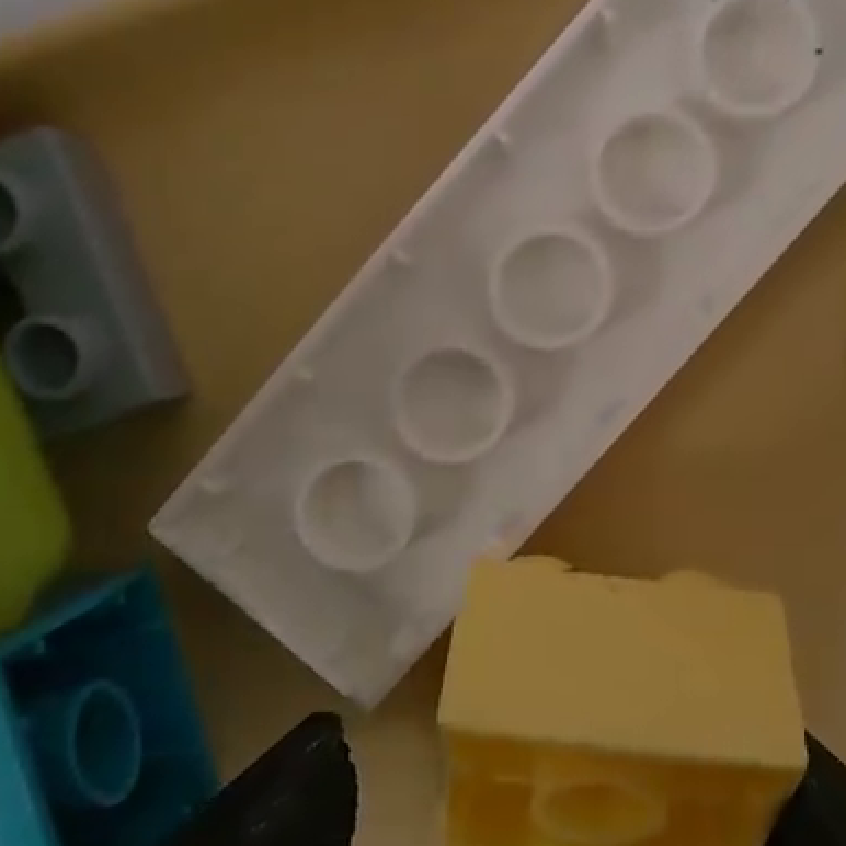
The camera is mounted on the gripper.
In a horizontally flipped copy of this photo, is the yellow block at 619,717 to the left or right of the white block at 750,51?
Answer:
right
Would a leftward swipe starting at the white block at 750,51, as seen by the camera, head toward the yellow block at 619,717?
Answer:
yes
